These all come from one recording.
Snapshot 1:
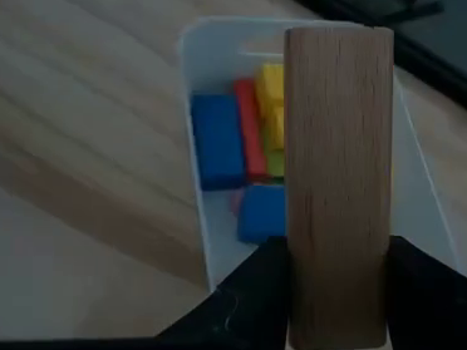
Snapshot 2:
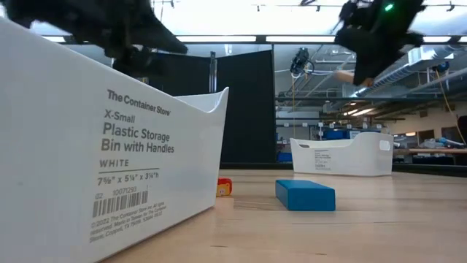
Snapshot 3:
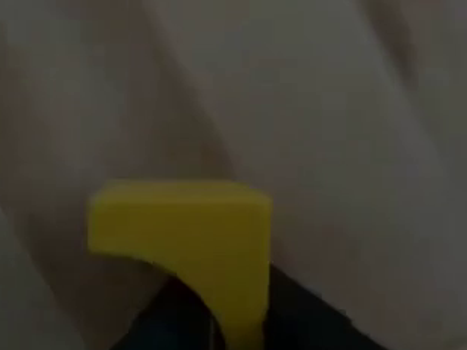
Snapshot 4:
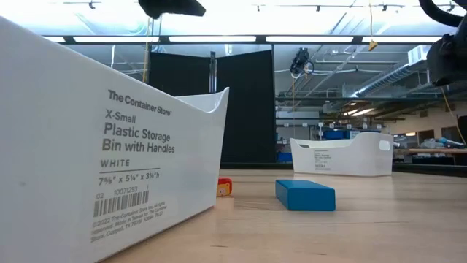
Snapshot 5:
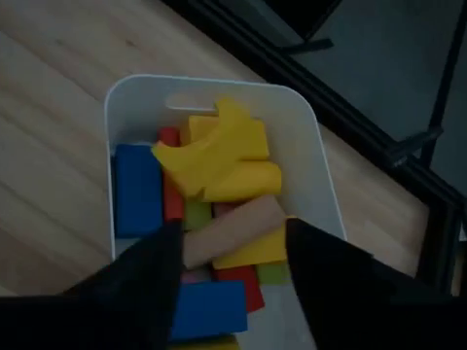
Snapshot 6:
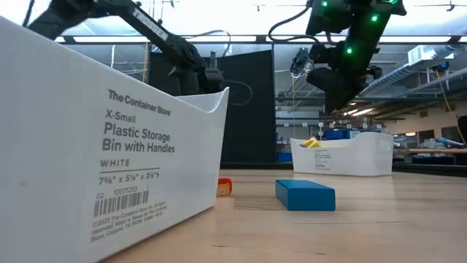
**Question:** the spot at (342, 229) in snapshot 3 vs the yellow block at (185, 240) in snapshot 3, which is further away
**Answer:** the spot at (342, 229) in snapshot 3

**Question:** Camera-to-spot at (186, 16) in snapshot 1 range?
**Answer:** 36.2 centimeters

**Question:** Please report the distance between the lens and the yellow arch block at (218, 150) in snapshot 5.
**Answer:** 22.2 centimeters

